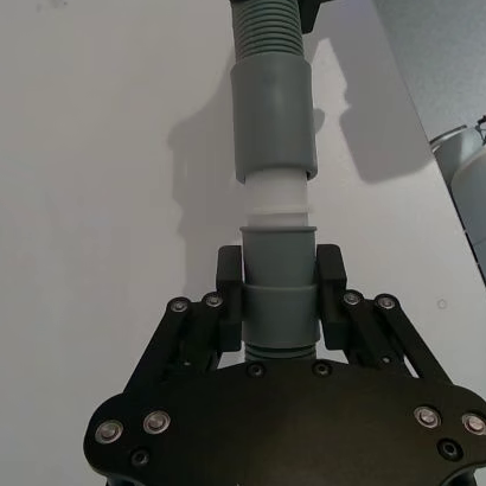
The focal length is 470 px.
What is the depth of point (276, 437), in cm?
10.4
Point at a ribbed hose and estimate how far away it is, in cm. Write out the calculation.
Location: (264, 20)
Edges: (233, 8), (296, 1)
Size in the image = √((296 − 233)² + (8 − 1)²) = 63 px
True size ≈ 2.4 cm
Depth = focal length × true size / size in the image = 470 × 2.4 / 63 = 17.9 cm
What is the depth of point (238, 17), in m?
0.173
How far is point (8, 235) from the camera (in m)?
0.258
